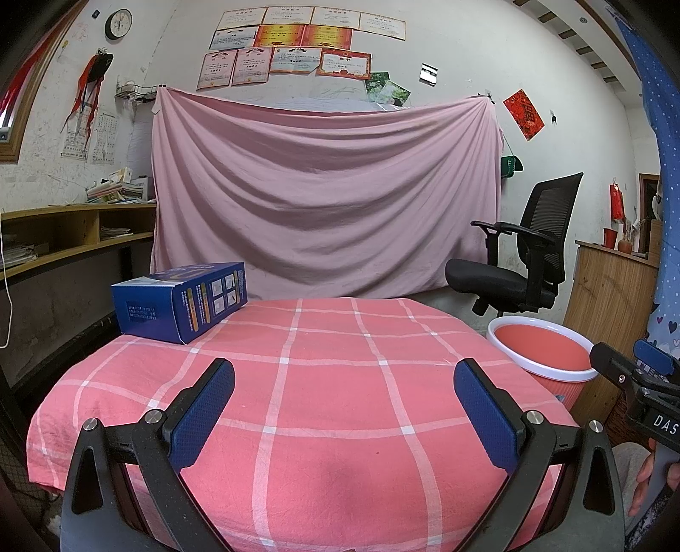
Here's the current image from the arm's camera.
Operator: Does the spot at (411, 261) appear deeper in the image than the pink checked cloth seen at (323, 382)? (yes/no)
Robot: yes
Operator: How much distance separates the camera from the blue cardboard box seen at (182, 300)?
Robot: 26.5 cm
Operator: Give me the depth of the spot at (196, 219).
Robot: 104.7 cm
Operator: Please tell me the depth of the pink sheet seen at (323, 191) as seen from the camera.
Robot: 113.3 cm
Operator: quick q: the spot at (151, 218) under 60 cm from the cam? (yes/no)
Robot: no
Operator: The spot at (445, 428) — depth?
Robot: 17.5 cm
Operator: Distance from the pink sheet seen at (323, 191) to the pink checked cloth seen at (323, 382)?
Robot: 104.1 cm
Operator: Guess how far the spot at (313, 138) is from the lens.
Robot: 106.1 cm
